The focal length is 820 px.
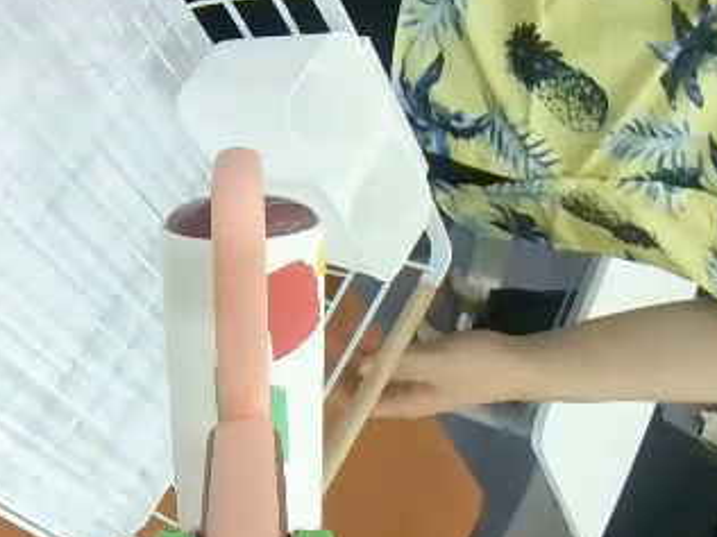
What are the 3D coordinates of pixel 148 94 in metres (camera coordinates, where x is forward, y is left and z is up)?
(0.511, 0.132, 0.114)

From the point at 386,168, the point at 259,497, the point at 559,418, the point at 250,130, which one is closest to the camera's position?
the point at 259,497

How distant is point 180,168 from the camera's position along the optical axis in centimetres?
54.4

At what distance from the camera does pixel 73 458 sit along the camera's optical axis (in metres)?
0.51

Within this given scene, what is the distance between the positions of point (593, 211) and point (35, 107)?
37.6cm

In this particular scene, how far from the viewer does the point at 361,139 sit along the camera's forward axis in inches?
18.36

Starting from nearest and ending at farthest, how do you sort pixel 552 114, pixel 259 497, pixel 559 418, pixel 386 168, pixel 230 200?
pixel 259 497 < pixel 230 200 < pixel 386 168 < pixel 552 114 < pixel 559 418

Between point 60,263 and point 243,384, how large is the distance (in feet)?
1.17

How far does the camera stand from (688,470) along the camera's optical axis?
187.71 inches

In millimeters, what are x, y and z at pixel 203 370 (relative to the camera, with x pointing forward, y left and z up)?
(175, 33, -22)

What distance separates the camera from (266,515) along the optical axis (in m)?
0.14

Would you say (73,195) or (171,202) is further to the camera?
(171,202)

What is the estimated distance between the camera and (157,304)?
0.55 metres

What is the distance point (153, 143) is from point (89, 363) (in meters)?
0.15

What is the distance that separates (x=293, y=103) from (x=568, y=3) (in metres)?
0.21

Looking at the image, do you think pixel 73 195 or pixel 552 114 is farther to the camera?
pixel 552 114

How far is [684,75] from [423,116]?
0.670 ft

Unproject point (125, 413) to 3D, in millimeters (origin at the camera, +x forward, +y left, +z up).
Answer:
(536, 157, -98)

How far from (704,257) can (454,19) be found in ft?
0.78

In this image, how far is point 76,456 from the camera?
1.664 ft

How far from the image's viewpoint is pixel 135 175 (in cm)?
51.4

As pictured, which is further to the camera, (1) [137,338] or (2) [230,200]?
(1) [137,338]

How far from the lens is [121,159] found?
1.643 feet
